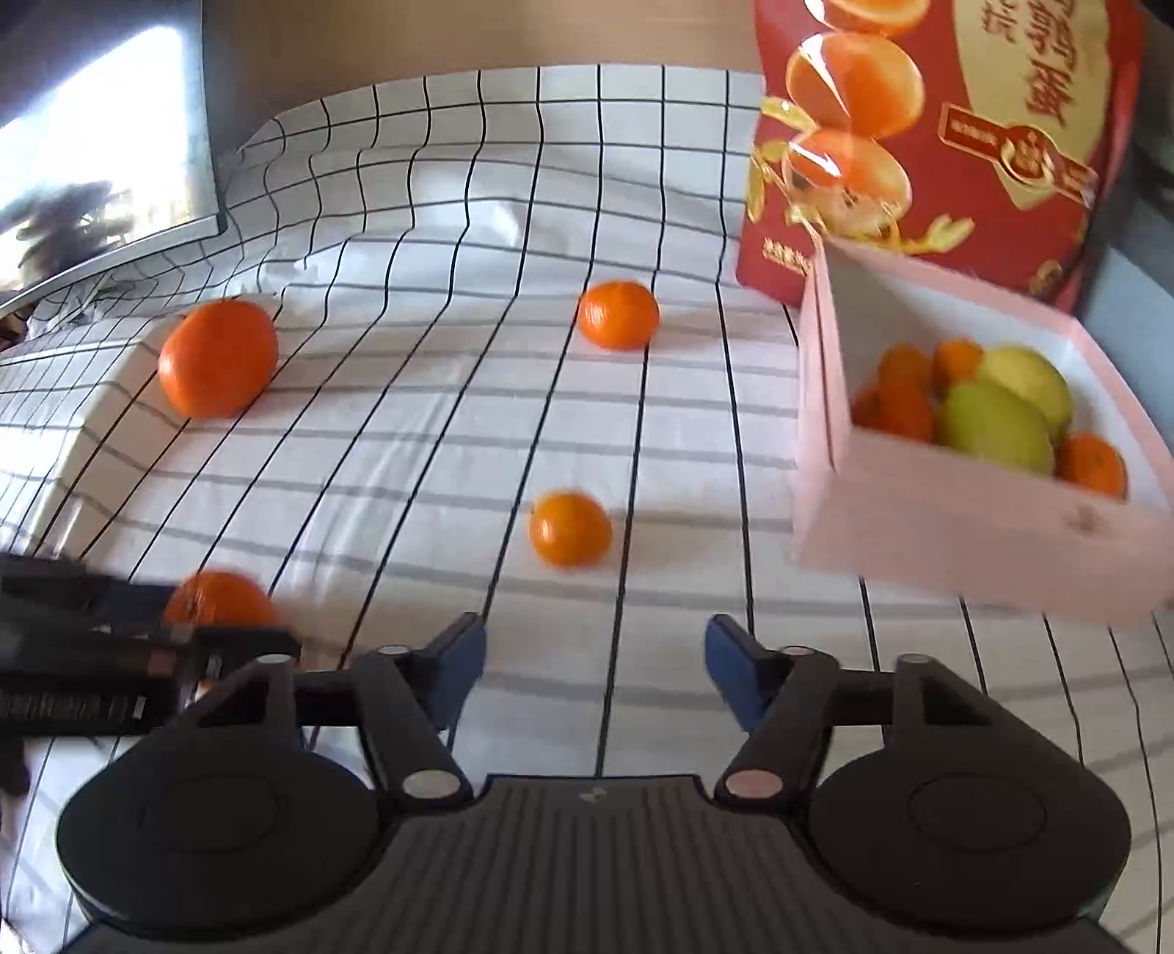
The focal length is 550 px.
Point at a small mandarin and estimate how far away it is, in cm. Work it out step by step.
Position in the image: (570, 527)
Endpoints: (528, 533), (612, 526)
Apparent size = √((612 - 528)² + (533 - 526)²) = 84 px
Actual size ≈ 3.1 cm
Distance from the camera = focal length · actual size / apparent size = 550 · 3.1 / 84 = 20.3 cm
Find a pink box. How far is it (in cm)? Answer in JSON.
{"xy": [954, 522], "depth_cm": 16.1}
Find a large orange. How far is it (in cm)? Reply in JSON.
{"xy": [219, 357], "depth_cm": 24.9}
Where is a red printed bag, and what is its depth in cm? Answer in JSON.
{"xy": [954, 133], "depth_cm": 21.4}
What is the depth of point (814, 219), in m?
0.302
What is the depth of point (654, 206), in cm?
36.0
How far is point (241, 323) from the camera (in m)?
0.260
